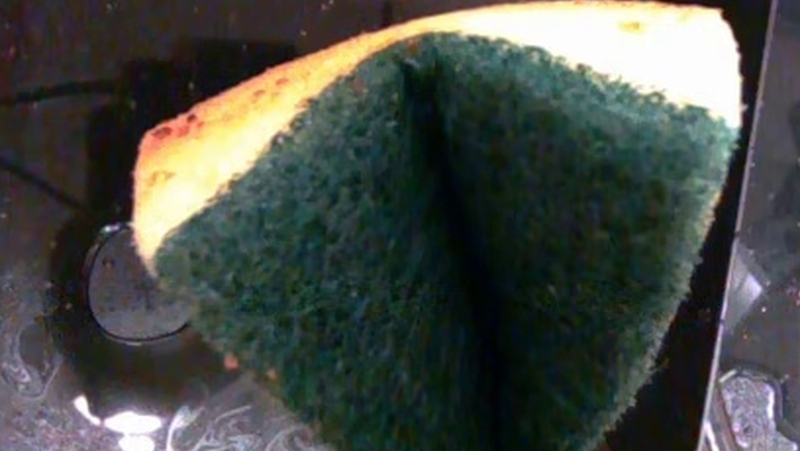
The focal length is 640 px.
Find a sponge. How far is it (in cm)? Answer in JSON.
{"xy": [424, 210], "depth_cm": 6.7}
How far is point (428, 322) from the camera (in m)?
0.068
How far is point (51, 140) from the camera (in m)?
0.110
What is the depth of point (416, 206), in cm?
6.6
